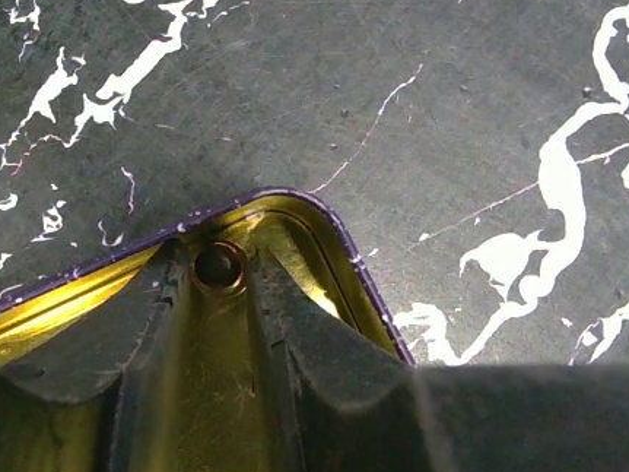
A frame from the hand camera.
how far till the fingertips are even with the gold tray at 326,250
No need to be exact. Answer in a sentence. Along where the gripper points, the separation between its tips and the gold tray at 326,250 is 12 mm.
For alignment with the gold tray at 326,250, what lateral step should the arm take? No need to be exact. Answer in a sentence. The horizontal offset in the image from the tool tip to the gold tray at 326,250 is 29 mm right.
